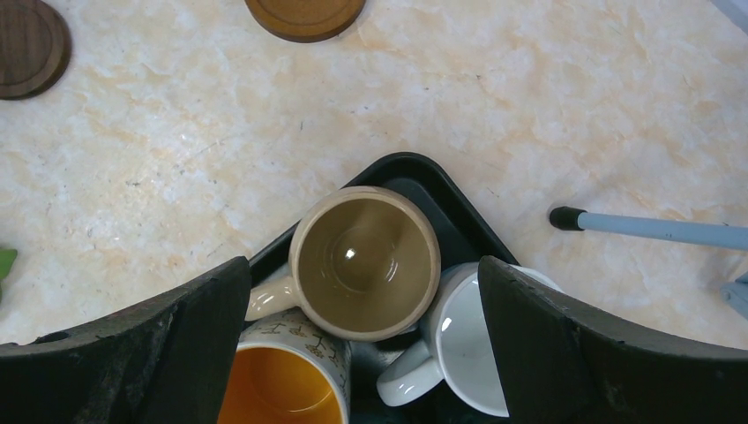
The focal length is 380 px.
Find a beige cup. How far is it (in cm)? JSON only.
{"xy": [359, 282], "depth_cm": 30.0}
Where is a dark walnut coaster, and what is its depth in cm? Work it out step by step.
Location: (304, 21)
Endpoints: (258, 21), (353, 21)
Size in the image = 353 - 258 = 95 px
Actual size ≈ 8.0 cm
Depth = focal length × actual size / size in the image = 380 × 8.0 / 95 = 32.0 cm
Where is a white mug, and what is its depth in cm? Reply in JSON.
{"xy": [450, 357], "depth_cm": 22.6}
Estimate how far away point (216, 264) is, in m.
0.31
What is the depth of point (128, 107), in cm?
31.5
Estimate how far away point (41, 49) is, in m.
0.31
